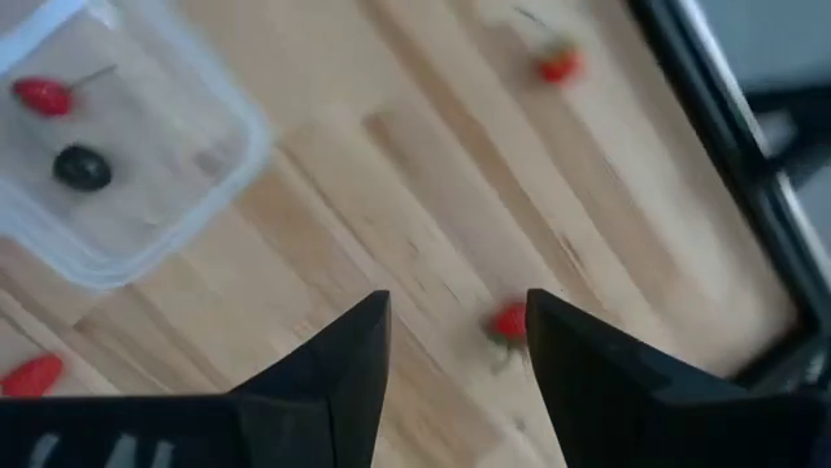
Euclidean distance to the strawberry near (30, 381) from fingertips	28 cm
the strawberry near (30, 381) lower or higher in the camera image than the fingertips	lower
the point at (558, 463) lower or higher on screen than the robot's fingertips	lower
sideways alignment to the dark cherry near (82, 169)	left 19 cm
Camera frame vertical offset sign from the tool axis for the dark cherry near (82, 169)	up
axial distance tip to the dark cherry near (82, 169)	12 cm
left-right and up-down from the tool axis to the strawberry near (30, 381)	left 24 cm and down 11 cm
